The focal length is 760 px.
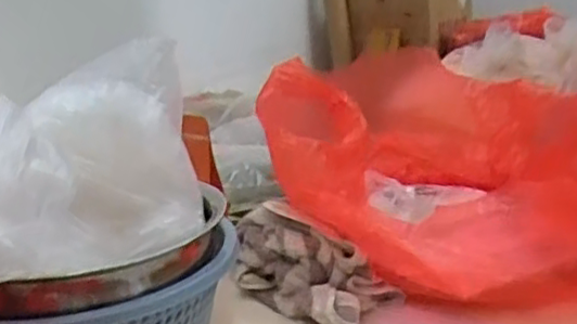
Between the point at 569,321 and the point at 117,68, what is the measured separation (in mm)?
537

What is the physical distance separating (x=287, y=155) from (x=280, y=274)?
135 mm

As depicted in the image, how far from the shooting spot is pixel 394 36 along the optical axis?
8.083 feet

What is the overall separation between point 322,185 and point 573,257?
0.272 m

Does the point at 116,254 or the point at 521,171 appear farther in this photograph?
the point at 521,171

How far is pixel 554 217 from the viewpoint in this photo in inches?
31.09

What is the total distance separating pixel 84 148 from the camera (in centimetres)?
63.2

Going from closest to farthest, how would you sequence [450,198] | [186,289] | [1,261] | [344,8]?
[1,261] → [186,289] → [450,198] → [344,8]

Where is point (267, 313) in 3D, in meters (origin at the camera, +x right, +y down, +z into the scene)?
(-0.023, 0.165, 0.824)

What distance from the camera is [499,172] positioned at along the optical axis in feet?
2.958

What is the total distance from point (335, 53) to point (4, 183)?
2.149 metres

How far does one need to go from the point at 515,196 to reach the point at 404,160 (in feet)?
0.937

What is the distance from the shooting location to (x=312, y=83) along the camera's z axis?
91.6cm

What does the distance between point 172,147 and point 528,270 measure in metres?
0.414

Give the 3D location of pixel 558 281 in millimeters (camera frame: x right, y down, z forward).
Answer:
(275, 122, 789)

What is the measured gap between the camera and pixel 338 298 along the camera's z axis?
30.68 inches

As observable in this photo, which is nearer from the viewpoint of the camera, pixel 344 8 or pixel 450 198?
pixel 450 198

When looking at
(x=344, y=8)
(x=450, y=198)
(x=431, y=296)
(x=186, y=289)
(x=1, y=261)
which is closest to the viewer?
(x=1, y=261)

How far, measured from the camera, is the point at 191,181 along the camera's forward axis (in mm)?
708

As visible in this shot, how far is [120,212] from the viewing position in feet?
2.126

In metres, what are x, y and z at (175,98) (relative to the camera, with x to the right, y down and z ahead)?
(-0.103, -0.058, 0.685)

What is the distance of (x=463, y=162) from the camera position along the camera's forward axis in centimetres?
100.2

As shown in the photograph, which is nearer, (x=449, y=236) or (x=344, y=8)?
(x=449, y=236)
